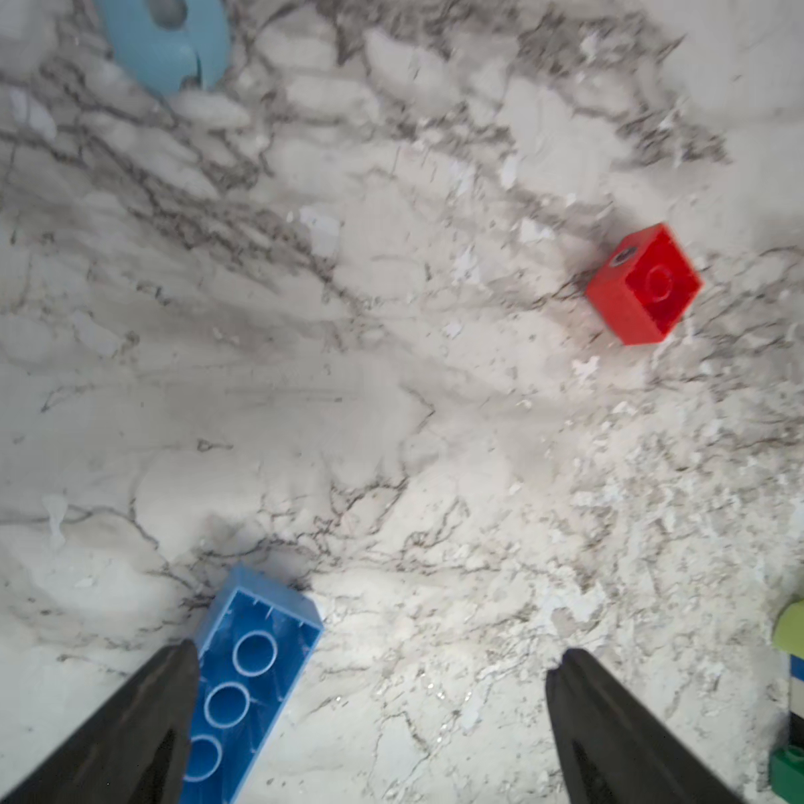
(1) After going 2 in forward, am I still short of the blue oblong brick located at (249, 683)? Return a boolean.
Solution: False
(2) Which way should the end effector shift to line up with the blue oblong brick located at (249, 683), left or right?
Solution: Left
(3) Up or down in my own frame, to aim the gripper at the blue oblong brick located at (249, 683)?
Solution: Down
